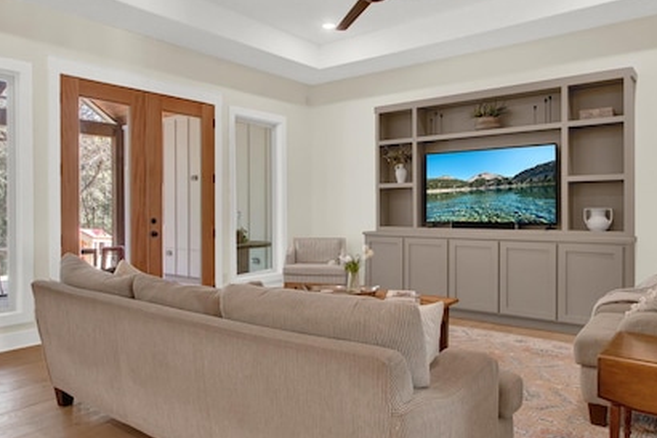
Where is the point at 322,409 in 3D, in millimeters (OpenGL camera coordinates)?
(-20, -613, -1652)

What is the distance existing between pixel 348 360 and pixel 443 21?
4755 millimetres

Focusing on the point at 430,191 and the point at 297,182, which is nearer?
the point at 430,191

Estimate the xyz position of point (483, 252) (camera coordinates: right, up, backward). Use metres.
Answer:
(1.57, -0.34, -5.31)

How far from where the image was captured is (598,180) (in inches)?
194

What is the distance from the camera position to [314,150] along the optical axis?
23.8 feet

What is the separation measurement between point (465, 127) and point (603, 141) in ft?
4.63

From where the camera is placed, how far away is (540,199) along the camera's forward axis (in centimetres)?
524

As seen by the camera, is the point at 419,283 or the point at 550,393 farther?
the point at 419,283

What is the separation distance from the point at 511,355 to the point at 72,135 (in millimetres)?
4229

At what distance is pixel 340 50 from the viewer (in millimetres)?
6290

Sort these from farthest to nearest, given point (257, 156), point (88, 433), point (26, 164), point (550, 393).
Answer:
point (257, 156) > point (26, 164) > point (550, 393) > point (88, 433)

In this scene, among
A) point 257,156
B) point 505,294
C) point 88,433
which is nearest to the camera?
point 88,433

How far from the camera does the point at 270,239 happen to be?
6864 mm

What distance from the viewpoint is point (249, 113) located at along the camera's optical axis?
20.9 feet

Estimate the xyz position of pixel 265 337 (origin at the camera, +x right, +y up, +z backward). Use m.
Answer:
(-0.22, -0.41, -1.77)

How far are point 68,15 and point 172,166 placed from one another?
72.7 inches

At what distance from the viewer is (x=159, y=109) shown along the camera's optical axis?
5313 millimetres

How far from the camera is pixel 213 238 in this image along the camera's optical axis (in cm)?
595

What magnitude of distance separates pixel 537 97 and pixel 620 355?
383 cm

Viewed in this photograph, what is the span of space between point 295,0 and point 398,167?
89.6 inches

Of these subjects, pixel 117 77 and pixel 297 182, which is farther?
pixel 297 182

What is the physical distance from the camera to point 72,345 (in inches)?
107
